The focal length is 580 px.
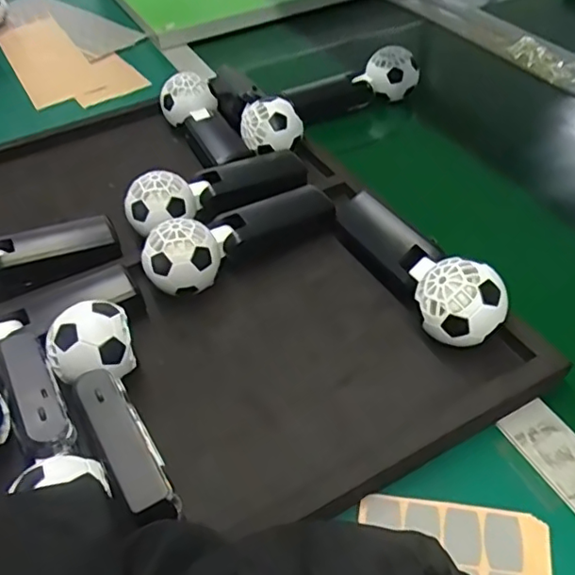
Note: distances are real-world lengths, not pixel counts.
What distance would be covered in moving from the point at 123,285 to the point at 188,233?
0.240ft

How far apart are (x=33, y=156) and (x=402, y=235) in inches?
19.26

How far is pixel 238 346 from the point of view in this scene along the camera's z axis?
0.458 m

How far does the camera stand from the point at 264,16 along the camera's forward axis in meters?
0.918

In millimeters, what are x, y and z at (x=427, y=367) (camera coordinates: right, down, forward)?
(102, 58, 427)

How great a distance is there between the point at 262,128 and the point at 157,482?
14.94 inches

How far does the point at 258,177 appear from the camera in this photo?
22.23 inches

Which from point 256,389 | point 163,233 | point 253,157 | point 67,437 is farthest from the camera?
point 253,157

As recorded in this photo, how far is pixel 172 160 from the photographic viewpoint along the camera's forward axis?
27.72 inches

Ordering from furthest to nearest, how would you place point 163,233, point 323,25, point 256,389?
point 323,25, point 163,233, point 256,389

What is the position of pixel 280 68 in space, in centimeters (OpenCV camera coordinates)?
(-1.2, -36.4, 97.0)

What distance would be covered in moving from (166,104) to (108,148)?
10.8 cm

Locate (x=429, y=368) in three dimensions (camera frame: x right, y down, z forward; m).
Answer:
(0.104, 0.059, 0.427)

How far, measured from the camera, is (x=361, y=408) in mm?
406

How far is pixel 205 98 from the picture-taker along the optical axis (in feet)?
2.269

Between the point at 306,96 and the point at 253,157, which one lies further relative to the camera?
the point at 306,96

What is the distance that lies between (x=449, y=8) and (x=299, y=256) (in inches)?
31.16

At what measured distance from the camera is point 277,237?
0.520 m

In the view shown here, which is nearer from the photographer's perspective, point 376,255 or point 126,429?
point 126,429

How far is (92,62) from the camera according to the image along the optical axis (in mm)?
898

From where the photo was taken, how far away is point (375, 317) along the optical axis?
0.468m

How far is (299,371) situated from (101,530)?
20.6 cm

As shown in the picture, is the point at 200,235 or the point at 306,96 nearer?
the point at 200,235
